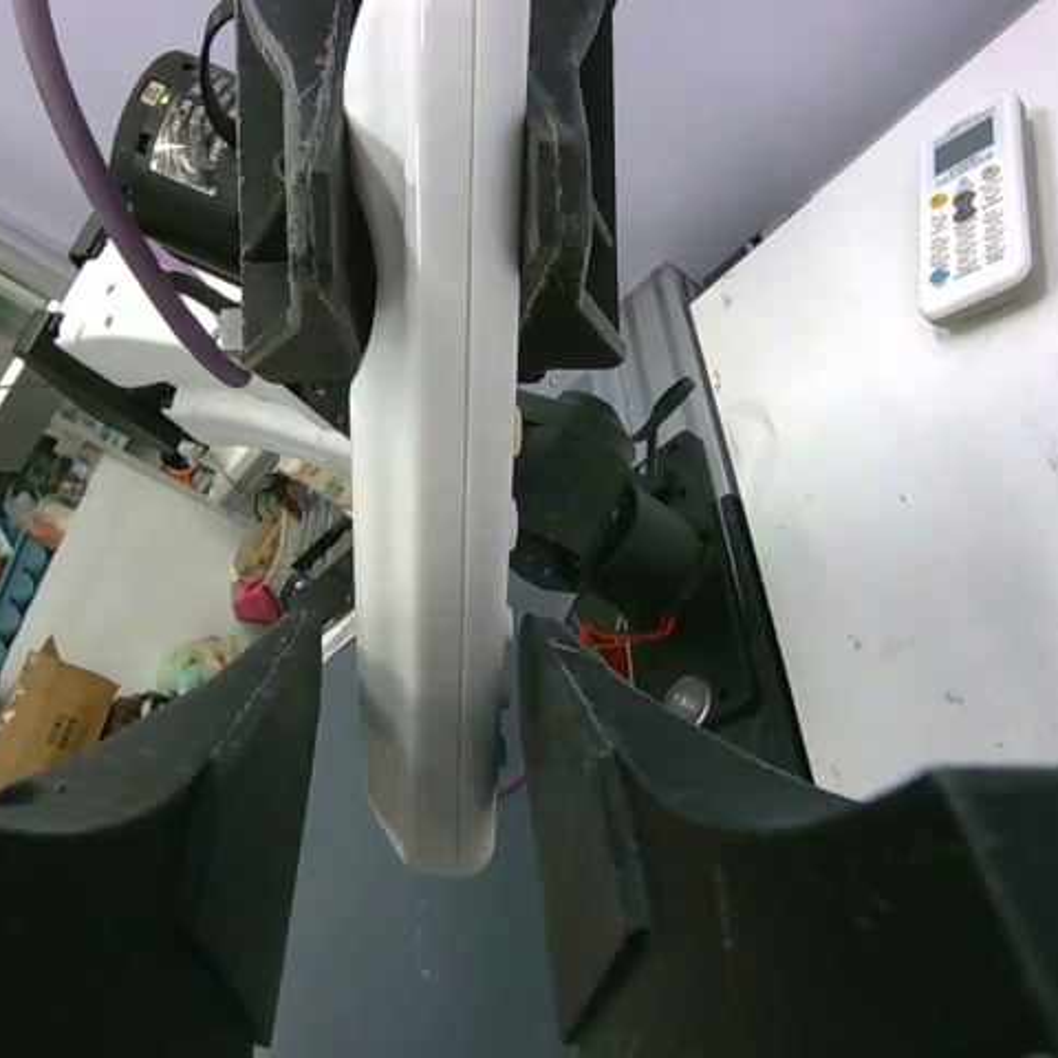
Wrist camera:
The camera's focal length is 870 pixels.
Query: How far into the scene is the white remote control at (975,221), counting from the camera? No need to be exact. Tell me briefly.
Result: The camera is separated from the white remote control at (975,221) by 41 centimeters.
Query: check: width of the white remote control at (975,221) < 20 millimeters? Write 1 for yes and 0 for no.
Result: 0
